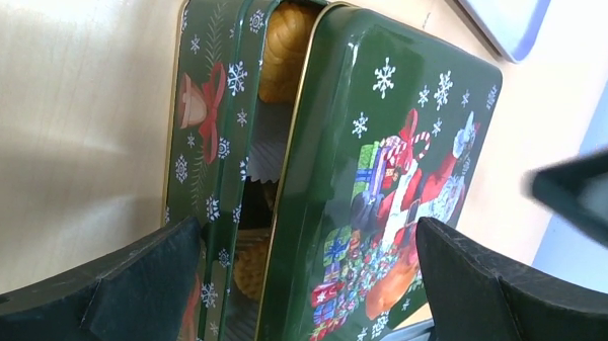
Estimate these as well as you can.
jaw tip to the tin lid seen at column 395, row 105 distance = 2.2 inches.
the tray seen at column 510, row 9 distance from lens = 13.3 inches.
the tray seen at column 510, row 9 L/R = Right.
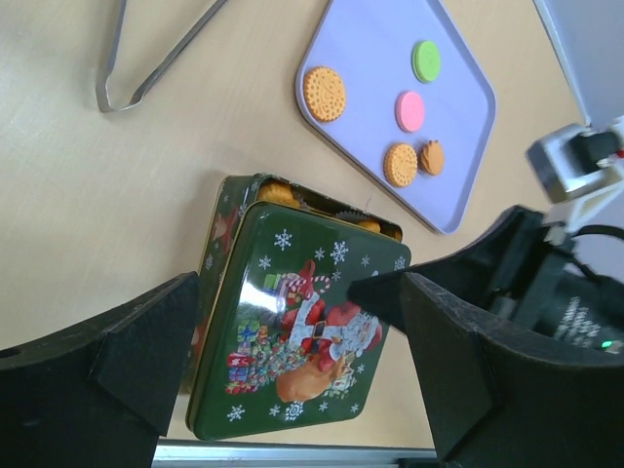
jaw tip to the lid seen at column 291, row 355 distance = 5.9 inches.
the tray seen at column 365, row 39 distance from lens = 14.6 inches.
the tray seen at column 365, row 39 L/R = Right.
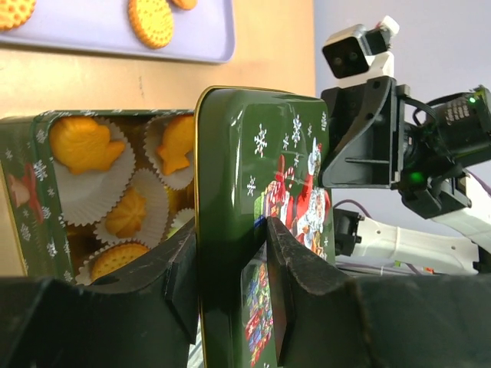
jaw tip to the tray seen at column 93, row 26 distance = 7.7 inches.
